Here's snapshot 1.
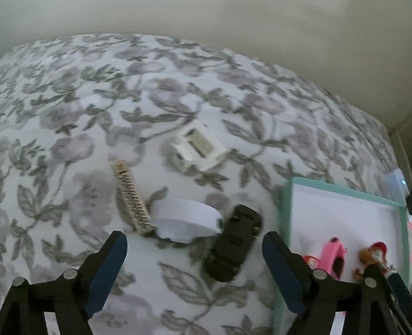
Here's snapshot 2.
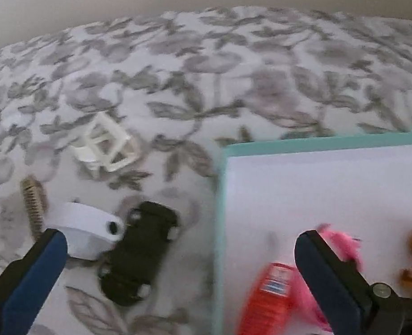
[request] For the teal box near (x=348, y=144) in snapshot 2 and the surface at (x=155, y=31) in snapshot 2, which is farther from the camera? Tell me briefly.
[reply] That's the surface at (x=155, y=31) in snapshot 2.
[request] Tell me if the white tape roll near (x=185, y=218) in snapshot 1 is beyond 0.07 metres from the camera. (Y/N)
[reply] Y
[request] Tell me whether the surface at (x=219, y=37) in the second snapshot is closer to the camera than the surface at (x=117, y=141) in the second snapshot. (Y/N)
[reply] N
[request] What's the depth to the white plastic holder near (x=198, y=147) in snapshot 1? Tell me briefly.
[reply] Depth: 0.213 metres.
